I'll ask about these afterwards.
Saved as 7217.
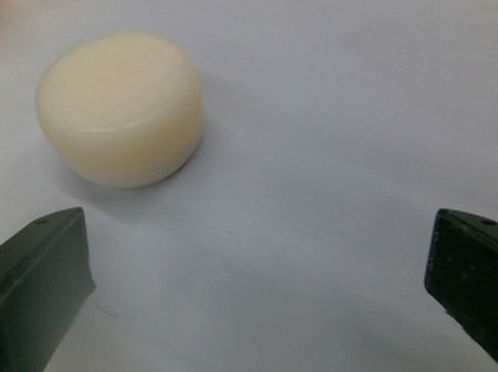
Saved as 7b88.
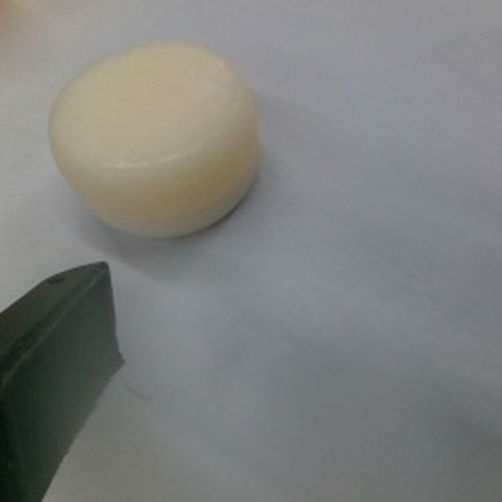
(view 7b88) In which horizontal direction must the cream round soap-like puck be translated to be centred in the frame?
right
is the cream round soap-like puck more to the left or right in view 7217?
left
